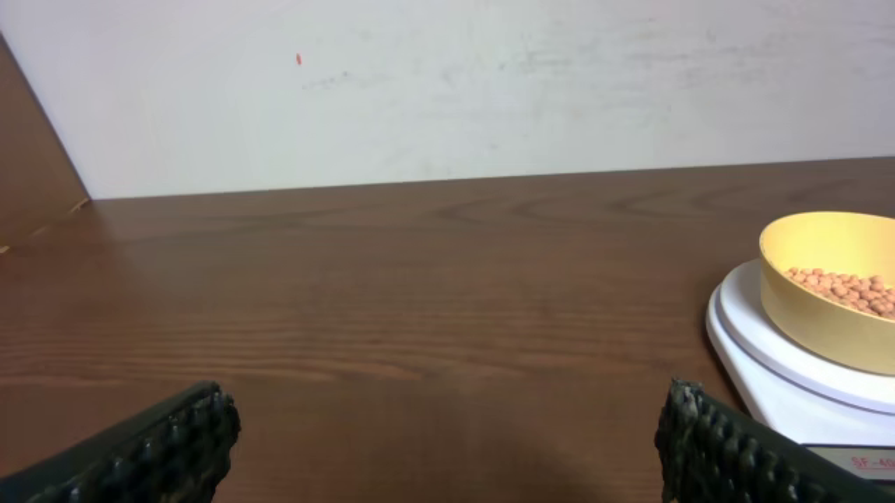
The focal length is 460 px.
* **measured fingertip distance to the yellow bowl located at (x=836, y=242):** 0.338 metres.
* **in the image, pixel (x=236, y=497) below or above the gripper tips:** Below.
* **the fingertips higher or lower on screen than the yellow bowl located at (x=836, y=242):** Lower.
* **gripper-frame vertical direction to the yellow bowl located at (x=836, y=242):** Down.
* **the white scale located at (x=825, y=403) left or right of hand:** Right.
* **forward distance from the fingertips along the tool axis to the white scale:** 0.115 metres.
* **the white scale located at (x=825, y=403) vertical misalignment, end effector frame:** Down: 0.111 metres.
